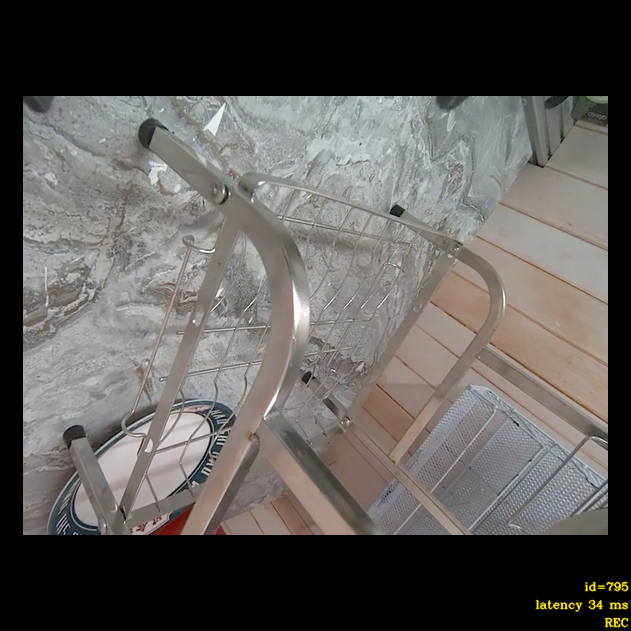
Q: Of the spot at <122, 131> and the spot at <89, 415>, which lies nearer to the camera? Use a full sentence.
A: The nearer to the camera, of the spot at <122, 131> and the spot at <89, 415>, is the spot at <122, 131>.
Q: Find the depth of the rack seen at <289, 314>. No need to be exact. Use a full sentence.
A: The camera is separated from the rack seen at <289, 314> by 15 cm.
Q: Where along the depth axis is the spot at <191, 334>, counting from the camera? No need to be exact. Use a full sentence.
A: Seen from the camera, the spot at <191, 334> lies at a depth of 21 cm.
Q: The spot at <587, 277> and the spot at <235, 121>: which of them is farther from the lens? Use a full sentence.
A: Looking at the spot at <587, 277> and the spot at <235, 121>, the one further back is the spot at <587, 277>.
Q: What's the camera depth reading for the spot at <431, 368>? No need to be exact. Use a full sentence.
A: The z-distance from the camera to the spot at <431, 368> is 78 cm.
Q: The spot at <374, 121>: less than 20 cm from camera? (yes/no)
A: no
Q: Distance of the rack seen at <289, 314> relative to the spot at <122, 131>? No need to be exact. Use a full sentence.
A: Taking depth into account, the spot at <122, 131> and the rack seen at <289, 314> are 14 cm apart.
